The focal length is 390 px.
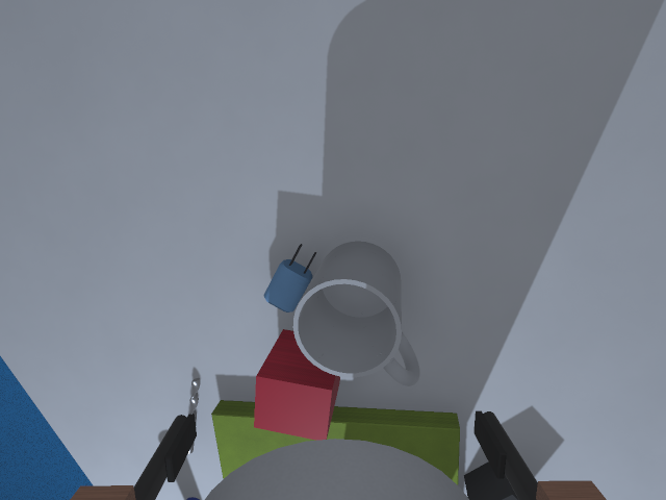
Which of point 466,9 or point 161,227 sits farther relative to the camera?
point 161,227

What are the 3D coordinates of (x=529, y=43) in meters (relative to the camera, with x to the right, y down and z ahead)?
(0.124, -0.131, 0.250)

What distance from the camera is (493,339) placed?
312 mm

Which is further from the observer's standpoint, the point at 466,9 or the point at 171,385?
the point at 171,385

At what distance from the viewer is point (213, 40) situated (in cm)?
27.9

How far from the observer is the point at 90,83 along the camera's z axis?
30.3 cm

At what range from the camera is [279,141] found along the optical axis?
0.29 metres

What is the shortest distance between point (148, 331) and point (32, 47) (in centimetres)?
24.5

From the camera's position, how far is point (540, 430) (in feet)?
1.08

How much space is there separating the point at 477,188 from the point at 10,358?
471 mm

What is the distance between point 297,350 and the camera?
1.018 feet

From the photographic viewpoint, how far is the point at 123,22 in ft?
0.94

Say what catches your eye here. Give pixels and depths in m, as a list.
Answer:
- mug (355, 316): 0.320 m
- plug (288, 283): 0.300 m
- block (293, 393): 0.274 m

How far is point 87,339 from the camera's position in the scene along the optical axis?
0.38 m

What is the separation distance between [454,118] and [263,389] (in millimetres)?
229

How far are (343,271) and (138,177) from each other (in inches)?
7.65

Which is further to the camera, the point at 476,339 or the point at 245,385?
the point at 245,385

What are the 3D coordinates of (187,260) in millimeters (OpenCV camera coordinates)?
(-123, 9, 335)
